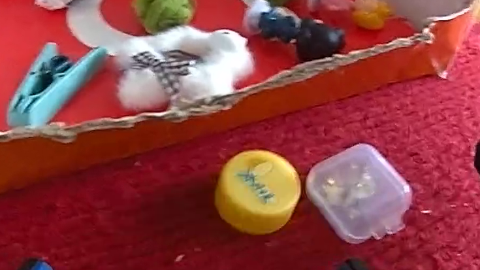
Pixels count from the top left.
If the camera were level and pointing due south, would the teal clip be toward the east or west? east
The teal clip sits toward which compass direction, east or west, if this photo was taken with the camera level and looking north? west
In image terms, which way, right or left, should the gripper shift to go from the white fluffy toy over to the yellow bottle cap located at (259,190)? right
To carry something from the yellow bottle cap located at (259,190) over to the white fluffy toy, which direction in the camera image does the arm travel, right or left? left
